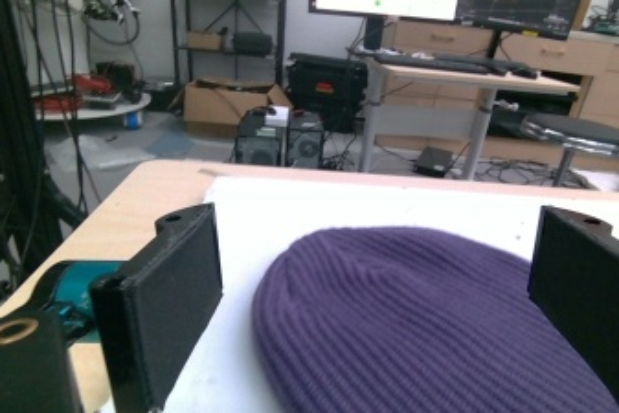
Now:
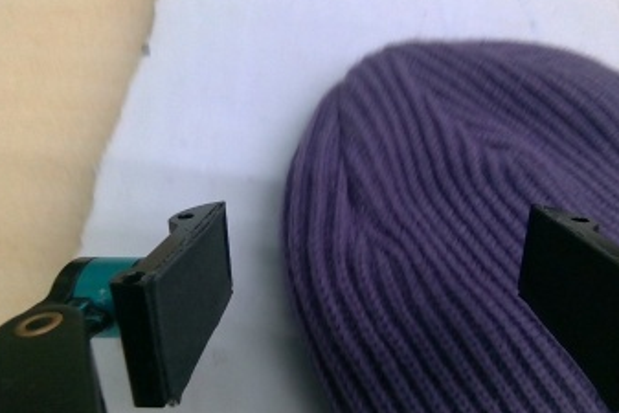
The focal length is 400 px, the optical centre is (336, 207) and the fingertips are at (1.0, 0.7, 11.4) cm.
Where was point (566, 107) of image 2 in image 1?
[417, 248]
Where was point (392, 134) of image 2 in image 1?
[313, 264]
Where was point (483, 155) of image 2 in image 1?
[367, 271]
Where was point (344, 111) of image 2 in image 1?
[287, 256]
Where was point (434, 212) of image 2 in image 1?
[339, 297]
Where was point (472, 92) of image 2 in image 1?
[362, 246]
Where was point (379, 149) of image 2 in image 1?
[306, 270]
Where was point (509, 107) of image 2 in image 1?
[385, 252]
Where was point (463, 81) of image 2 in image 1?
[356, 242]
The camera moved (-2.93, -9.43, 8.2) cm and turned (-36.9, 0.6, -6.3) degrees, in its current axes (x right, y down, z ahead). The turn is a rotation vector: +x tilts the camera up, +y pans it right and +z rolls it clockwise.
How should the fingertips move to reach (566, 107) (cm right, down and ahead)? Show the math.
Same point in image 1: (417, 248)
Lens distortion: small
With the camera's turn undone = (417, 248) rotated by (36.9, -0.6, 6.3) degrees = (435, -22)
Disparity in x = 435 - 566 = -131 px
Pixels from centre = 435 - 336 = 99 px
Depth = (focal length * move right - pixels from centre * move ahead) / disparity = (400 * (-2.93) - 99 * 8.2) / (-131) = (-1172 - 811.8) / (-131) = -1983.8 / (-131) = 15.1 cm
Right of the camera = (x - centre x) * depth / focal length = (566 - 336) * 15.1 / 400 = 8.7 cm
Down from the camera = (y - centre y) * depth / focal length = (107 - 207) * 15.1 / 400 = -3.8 cm
From the fingertips = (right, down, depth) - fingertips = (8.7, -3.8, 15.1) - (1.0, 0.7, 11.4) = (7.7, -4.5, 3.7) cm
Between the fingers? no
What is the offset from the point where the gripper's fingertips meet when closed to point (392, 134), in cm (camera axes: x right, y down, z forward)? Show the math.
Same point in image 1: (313, 264)
Lens distortion: small
With the camera's turn undone = (313, 264) rotated by (36.9, -0.6, 6.3) degrees = (314, -16)
Disparity in y = -16 - 134 = -150 px
Pixels from centre = -16 - 207 = -223 px
Depth = (focal length * move down - pixels from centre * move ahead) / disparity = (400 * (-9.43) - (-223) * 8.2) / (-150) = (-3772 - (-1828.6)) / (-150) = -1943.4 / (-150) = 13.0 cm
Right of the camera = (x - centre x) * depth / focal length = (392 - 336) * 13.0 / 400 = 1.8 cm
Down from the camera = (y - centre y) * depth / focal length = (134 - 207) * 13.0 / 400 = -2.4 cm
From the fingertips = (right, down, depth) - fingertips = (1.8, -2.4, 13.0) - (1.0, 0.7, 11.4) = (0.8, -3.1, 1.6) cm
Between the fingers? no
